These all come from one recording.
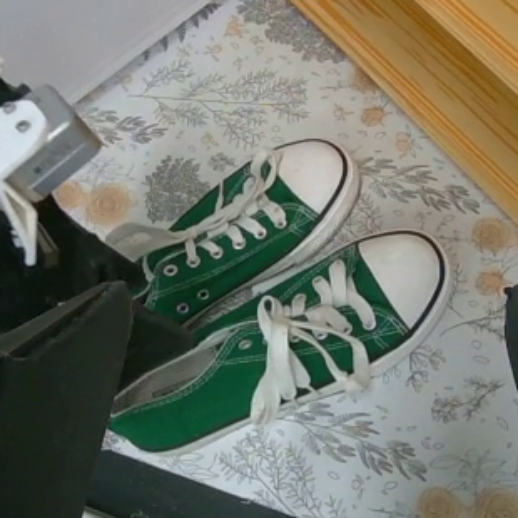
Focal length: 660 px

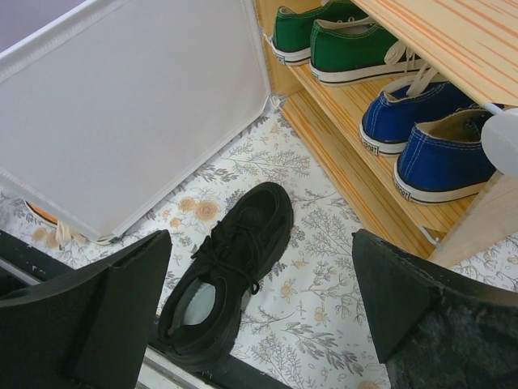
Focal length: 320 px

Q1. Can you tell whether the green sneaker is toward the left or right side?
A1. right

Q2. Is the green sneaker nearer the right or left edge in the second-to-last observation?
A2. right

